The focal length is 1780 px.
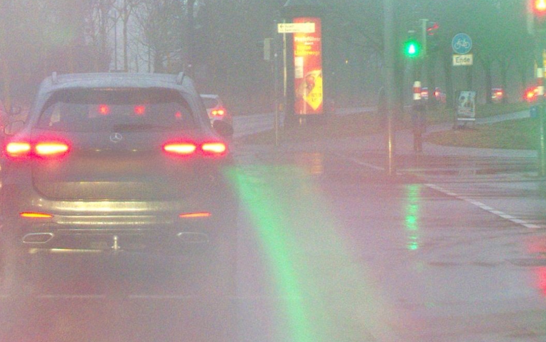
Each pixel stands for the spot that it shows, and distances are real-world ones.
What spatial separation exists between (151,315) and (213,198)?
0.93 meters

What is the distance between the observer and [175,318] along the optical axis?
12615 millimetres

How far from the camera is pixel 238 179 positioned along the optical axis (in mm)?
12732

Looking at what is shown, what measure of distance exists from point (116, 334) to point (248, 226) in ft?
3.97

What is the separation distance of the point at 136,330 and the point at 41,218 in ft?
3.41

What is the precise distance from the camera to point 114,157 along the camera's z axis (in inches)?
500

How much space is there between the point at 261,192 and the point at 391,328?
1.68 metres

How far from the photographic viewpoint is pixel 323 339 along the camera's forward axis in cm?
1270

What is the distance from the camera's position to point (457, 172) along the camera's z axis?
10921mm

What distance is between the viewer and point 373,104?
12699 mm

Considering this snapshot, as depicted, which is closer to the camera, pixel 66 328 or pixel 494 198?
pixel 494 198

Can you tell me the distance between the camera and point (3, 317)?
1258cm

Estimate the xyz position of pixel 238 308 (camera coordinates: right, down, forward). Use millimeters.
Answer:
(-244, 972, 12676)

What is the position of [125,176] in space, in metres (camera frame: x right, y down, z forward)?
(-1.05, 0.04, 12.68)

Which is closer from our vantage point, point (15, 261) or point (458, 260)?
point (458, 260)

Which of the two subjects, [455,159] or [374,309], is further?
[374,309]

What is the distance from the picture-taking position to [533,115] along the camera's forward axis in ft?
35.8

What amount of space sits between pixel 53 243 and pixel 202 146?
126cm

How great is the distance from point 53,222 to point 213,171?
120 centimetres

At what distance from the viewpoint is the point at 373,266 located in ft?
41.7

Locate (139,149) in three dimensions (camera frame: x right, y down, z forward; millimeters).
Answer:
(-954, -151, 12679)
